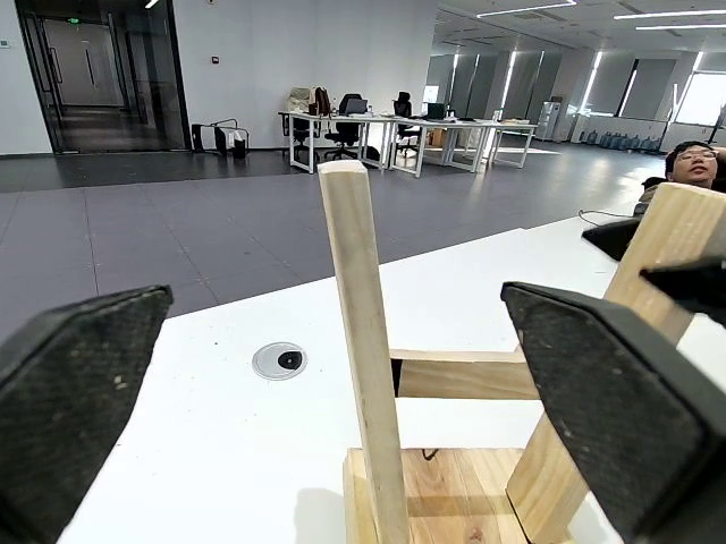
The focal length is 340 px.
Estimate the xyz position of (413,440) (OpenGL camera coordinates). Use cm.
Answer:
(4.7, -13.8, -30.6)

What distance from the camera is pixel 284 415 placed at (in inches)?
12.66

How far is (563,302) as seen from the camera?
0.235ft

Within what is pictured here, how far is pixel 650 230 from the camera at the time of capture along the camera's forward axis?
0.151 m

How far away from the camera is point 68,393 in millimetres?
61

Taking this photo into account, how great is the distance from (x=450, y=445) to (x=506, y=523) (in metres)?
0.080

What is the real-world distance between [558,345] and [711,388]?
26 millimetres

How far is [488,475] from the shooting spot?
257 millimetres

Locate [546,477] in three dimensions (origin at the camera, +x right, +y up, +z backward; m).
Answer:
(0.114, -0.118, -0.211)

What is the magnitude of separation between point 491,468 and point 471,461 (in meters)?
0.015

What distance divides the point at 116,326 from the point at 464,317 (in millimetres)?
483

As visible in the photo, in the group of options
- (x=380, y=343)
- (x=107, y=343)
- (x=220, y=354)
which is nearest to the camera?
(x=107, y=343)

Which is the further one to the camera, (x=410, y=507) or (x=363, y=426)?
(x=410, y=507)

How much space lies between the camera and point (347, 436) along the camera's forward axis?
306 millimetres

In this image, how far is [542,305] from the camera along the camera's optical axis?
0.078m

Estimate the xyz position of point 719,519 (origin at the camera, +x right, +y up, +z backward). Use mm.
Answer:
(45, -29, -42)

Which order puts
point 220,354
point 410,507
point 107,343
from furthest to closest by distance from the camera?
1. point 220,354
2. point 410,507
3. point 107,343

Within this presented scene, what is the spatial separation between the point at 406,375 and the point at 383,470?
53 millimetres

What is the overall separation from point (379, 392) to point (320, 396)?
232 millimetres

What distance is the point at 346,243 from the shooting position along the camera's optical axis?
0.354ft

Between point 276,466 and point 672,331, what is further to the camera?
point 276,466

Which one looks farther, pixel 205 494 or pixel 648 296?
pixel 205 494

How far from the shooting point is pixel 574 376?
0.226 ft
